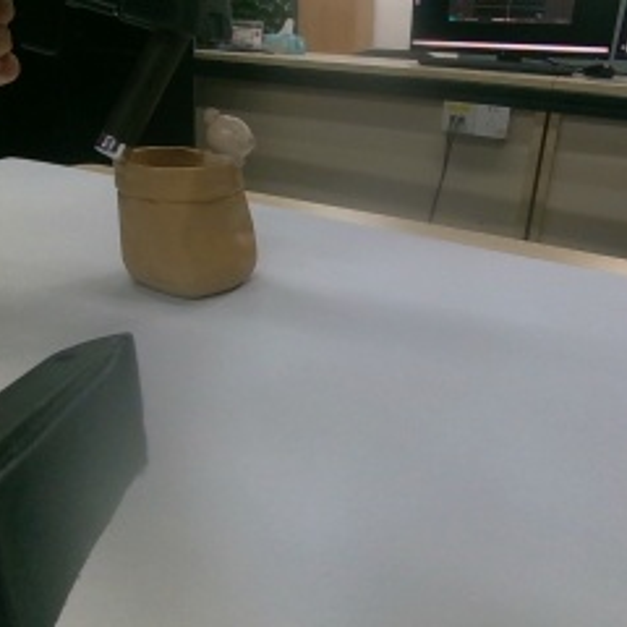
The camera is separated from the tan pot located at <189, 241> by 327 millimetres.
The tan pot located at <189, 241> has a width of 75 millimetres.
